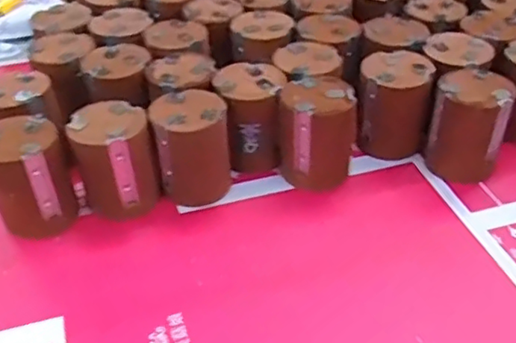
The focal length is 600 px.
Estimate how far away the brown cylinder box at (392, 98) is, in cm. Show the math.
Opposite edges: (398, 50), (397, 159)
Physical span: about 12.7 cm
Span in the image = sqrt((398 - 397)^2 + (159 - 50)^2) = 109 px
Depth = focal length * physical span / span in the image = 600 * 12.7 / 109 = 69.9 cm
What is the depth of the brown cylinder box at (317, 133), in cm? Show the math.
Opposite edges: (317, 76), (317, 191)
Physical span: about 12.8 cm
Span in the image = 191 - 76 = 115 px
Depth = focal length * physical span / span in the image = 600 * 12.8 / 115 = 66.8 cm
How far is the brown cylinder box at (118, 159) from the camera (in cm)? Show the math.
Opposite edges: (101, 101), (125, 218)
Physical span: about 12.6 cm
Span in the image = sqrt((125 - 101)^2 + (218 - 101)^2) = 119 px
Depth = focal length * physical span / span in the image = 600 * 12.6 / 119 = 63.5 cm
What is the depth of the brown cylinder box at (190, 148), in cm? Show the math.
Opposite edges: (191, 89), (191, 207)
Physical span: about 12.6 cm
Span in the image = 207 - 89 = 118 px
Depth = focal length * physical span / span in the image = 600 * 12.6 / 118 = 64.1 cm
